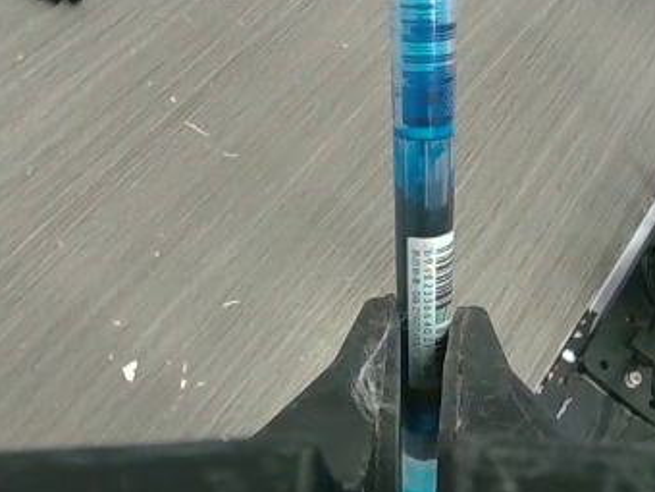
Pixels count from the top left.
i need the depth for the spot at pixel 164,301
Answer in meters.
0.437 m.

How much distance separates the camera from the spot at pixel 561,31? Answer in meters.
0.571 m.

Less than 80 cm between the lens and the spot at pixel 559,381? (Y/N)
Y.

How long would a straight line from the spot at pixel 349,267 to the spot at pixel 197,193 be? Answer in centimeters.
10.1 cm.

